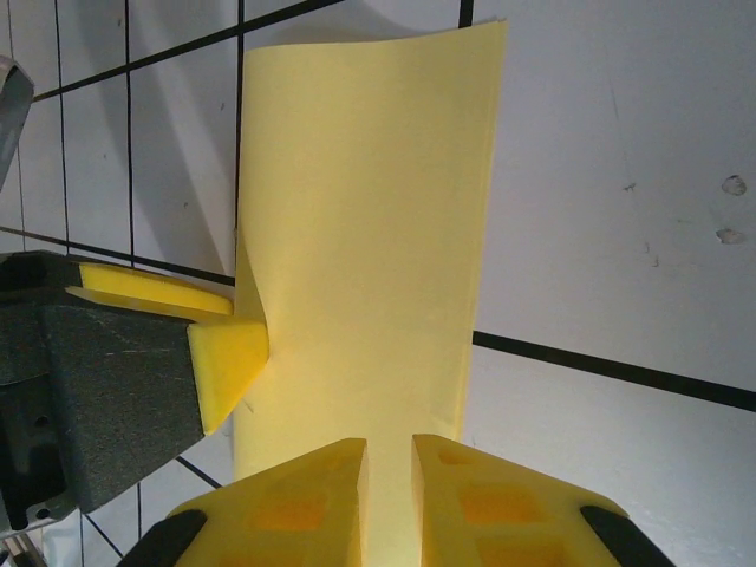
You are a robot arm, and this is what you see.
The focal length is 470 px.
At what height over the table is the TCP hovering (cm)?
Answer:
4.4
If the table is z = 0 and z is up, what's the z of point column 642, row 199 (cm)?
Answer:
0.0
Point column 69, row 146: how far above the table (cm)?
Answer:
0.0
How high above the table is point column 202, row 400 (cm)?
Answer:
4.4
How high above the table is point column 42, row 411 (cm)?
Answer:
7.9
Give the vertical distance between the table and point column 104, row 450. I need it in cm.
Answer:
6.9
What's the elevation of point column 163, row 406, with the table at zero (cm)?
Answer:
5.5
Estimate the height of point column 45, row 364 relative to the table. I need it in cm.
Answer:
7.8
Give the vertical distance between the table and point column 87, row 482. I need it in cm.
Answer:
7.3
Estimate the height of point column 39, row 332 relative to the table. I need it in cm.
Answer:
7.9
